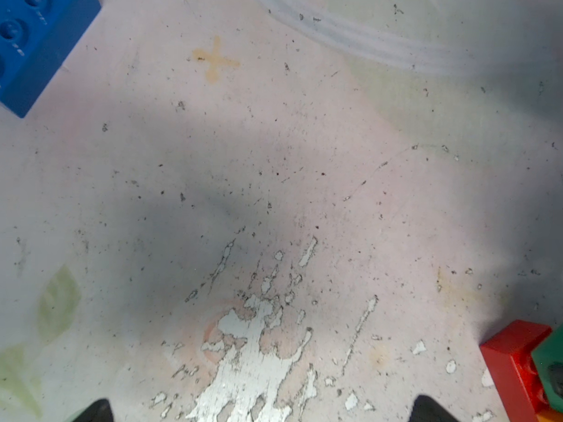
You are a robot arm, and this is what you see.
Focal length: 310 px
Q1. Does the blue brick appear on the right-hand side relative to the gripper? Answer in JSON.
A1. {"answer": false}

Q2. How far ahead along the tool axis is the blue brick from the TCP, in millimetres? No need to be exact. Answer in JSON.
A2. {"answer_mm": 82}

